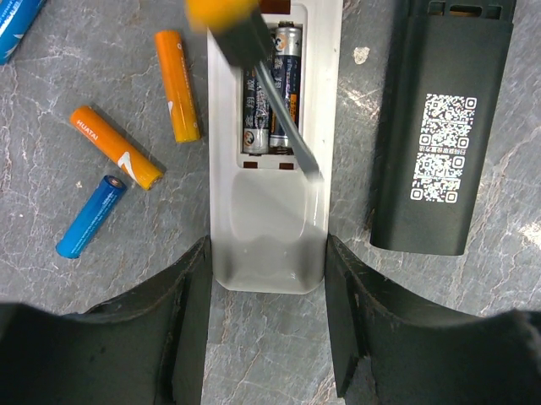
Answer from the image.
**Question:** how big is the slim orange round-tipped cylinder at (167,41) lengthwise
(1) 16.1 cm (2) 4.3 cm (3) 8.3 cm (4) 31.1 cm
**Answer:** (2)

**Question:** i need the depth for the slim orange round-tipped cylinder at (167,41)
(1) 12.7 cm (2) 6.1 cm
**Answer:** (1)

